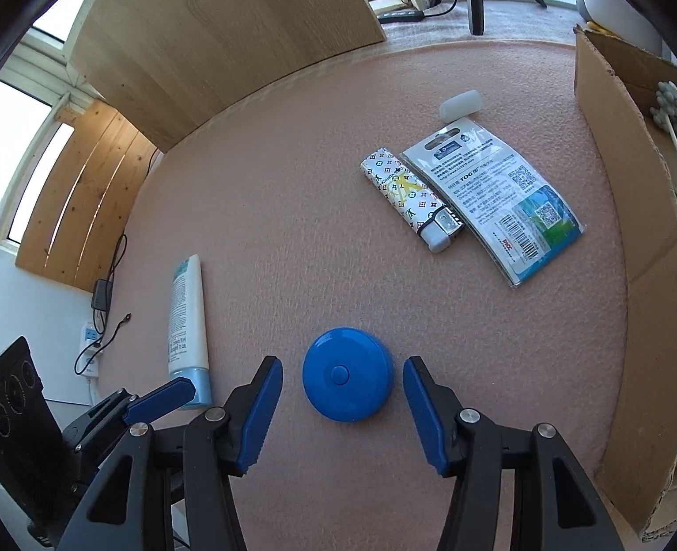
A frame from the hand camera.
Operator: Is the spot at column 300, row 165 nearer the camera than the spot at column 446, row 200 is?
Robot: no
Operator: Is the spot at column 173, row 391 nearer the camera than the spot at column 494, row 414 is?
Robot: no
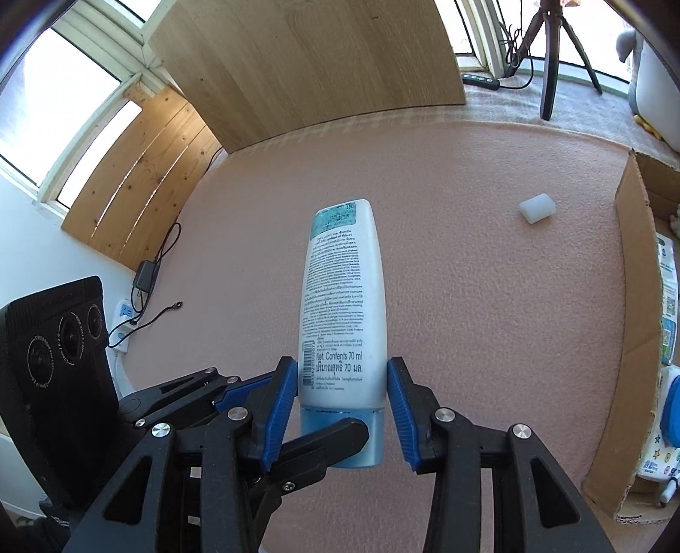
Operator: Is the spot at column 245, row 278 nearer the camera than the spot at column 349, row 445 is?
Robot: no
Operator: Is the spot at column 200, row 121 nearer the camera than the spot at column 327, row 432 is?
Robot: no
